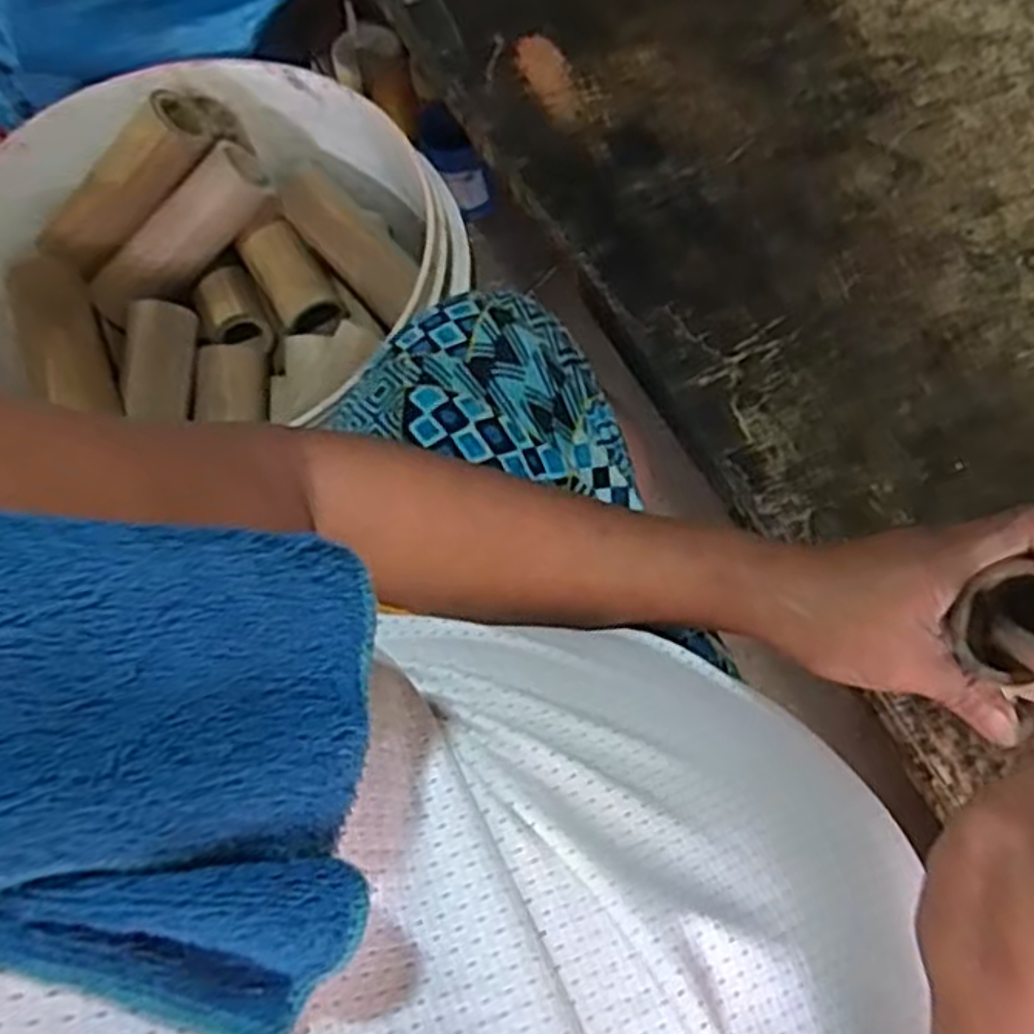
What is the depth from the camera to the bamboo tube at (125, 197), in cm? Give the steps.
Edges: (198, 99), (59, 262)
Real span parallel to the image plane: about 17.2 cm
Apparent span = sqrt((198 - 59)^2 + (262 - 99)^2) = 214 px
Focal length: about 970 px
Distance = focal length * real span / apparent span = 970 * 17.2 / 214 = 78.0 cm
